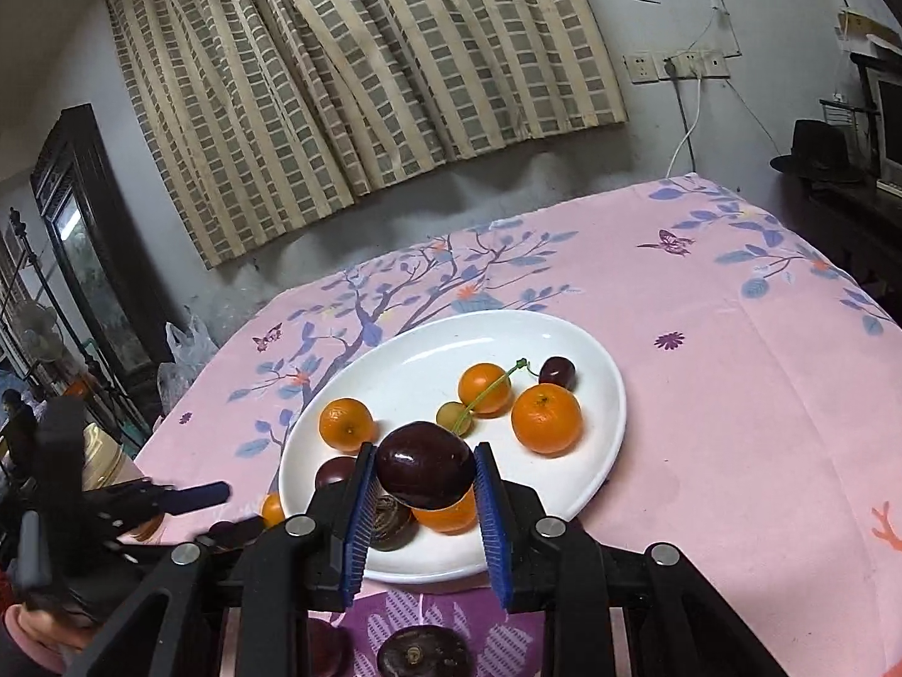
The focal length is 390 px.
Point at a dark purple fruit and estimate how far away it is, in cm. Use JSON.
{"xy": [425, 465], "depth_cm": 10.9}
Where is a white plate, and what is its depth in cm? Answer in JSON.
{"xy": [405, 377], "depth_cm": 36.3}
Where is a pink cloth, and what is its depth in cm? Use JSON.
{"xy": [708, 454], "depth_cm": 18.1}
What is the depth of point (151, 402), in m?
1.569
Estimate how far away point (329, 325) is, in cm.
54.2
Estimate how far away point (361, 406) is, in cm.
29.9
